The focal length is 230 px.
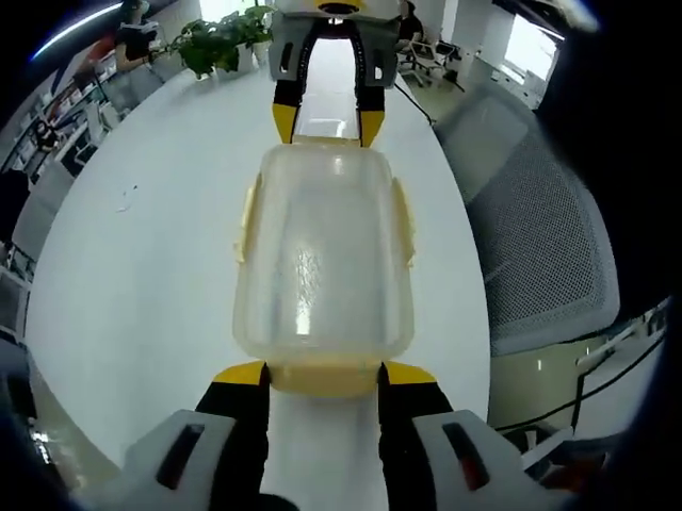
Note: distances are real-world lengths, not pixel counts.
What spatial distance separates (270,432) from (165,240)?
0.909 feet

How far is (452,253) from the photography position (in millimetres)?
250

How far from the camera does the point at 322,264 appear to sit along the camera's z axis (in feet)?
0.477

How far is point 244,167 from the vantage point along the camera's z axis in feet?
1.015

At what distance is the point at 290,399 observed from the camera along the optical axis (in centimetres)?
18.0

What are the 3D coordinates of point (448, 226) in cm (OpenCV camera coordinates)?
(14.9, -4.2, 26.8)

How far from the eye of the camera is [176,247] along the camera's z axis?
24.8cm

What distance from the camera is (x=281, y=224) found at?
15.5 cm

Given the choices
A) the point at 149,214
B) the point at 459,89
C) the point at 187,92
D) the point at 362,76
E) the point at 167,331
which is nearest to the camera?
the point at 362,76

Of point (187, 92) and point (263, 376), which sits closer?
point (263, 376)

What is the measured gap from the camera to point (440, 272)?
0.240 meters

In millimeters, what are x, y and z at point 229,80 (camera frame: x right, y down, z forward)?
(-361, -610, 531)

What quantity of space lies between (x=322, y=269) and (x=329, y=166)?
8.8cm

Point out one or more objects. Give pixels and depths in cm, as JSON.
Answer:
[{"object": "container", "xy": [323, 250], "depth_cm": 14.9}]

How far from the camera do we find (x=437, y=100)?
206.5 centimetres

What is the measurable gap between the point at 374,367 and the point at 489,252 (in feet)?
0.835

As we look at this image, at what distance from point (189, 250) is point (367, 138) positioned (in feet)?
0.801

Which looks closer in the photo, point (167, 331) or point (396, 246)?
point (396, 246)
